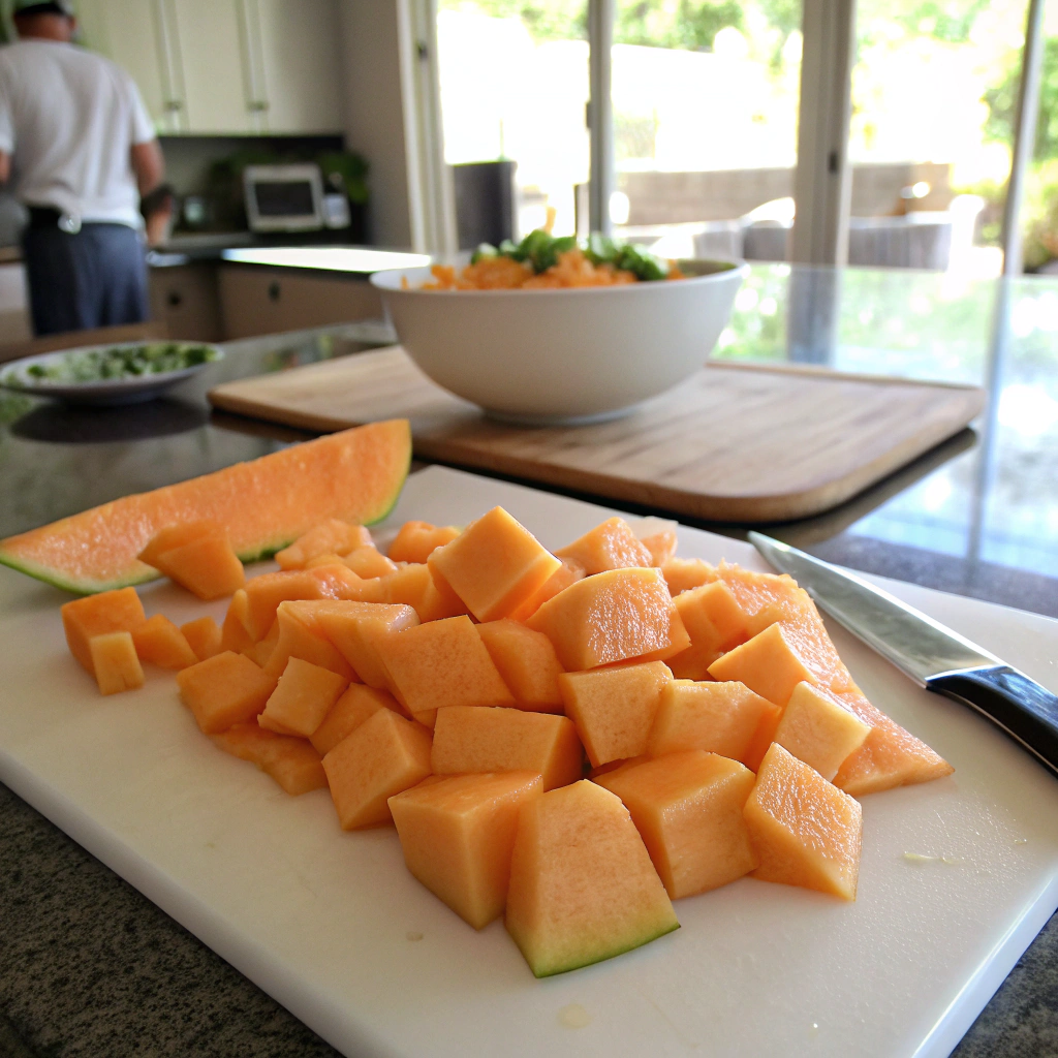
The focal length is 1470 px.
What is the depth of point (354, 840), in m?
0.628
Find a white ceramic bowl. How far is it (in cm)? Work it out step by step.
Position in the image: (562, 341)
Edge pixels: (403, 344), (717, 335)
Size in pixels = √((717 - 403)² + (344 - 335)²) = 314 px
Physical size ≈ 20.8 cm
Depth = focal length × physical size / size in pixels = 1470 × 20.8 / 314 = 97.4 cm
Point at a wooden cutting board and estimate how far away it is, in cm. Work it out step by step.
Position in the image: (659, 441)
Edge pixels: (210, 399), (951, 436)
Size in pixels = √((951 - 210)² + (436 - 399)²) = 742 px
Physical size ≈ 50.3 cm
Depth = focal length × physical size / size in pixels = 1470 × 50.3 / 742 = 99.7 cm
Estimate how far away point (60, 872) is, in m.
0.631
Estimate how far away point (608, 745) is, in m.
0.624
